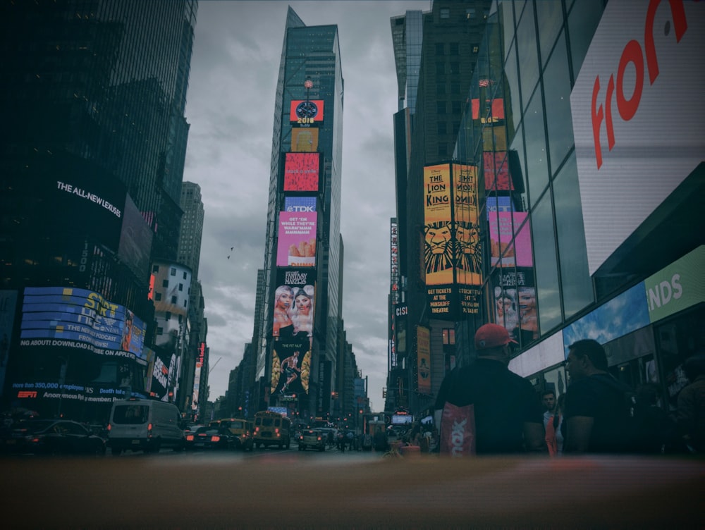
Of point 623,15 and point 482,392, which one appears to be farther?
point 623,15

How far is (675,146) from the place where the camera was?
27.0 ft

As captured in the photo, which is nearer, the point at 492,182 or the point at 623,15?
the point at 623,15

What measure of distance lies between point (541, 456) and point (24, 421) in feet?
69.9

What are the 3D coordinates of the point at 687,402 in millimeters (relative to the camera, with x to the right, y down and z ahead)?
(3827, 1566, 5891)

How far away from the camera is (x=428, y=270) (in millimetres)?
36625

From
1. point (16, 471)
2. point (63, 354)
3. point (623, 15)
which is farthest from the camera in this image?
point (63, 354)

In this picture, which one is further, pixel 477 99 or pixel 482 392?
pixel 477 99

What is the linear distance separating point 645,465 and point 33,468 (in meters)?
3.10

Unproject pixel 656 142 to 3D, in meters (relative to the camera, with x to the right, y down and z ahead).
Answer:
(5.03, -2.04, 8.55)

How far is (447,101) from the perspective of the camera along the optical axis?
7831cm

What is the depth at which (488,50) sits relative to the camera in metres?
26.8

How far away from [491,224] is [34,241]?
51.5m

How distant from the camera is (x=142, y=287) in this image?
7244 centimetres

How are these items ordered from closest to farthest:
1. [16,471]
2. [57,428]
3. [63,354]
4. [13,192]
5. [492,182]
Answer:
[16,471]
[57,428]
[492,182]
[63,354]
[13,192]

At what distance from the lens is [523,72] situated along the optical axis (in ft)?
63.6

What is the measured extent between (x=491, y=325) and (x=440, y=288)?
3051 cm

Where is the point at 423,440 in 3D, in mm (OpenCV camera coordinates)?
(2330, 5785, 16969)

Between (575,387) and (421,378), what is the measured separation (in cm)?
5555

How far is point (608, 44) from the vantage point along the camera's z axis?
1015 centimetres

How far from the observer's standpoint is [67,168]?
5578cm

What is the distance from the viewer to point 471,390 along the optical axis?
405 cm

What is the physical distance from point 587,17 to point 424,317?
6136 cm
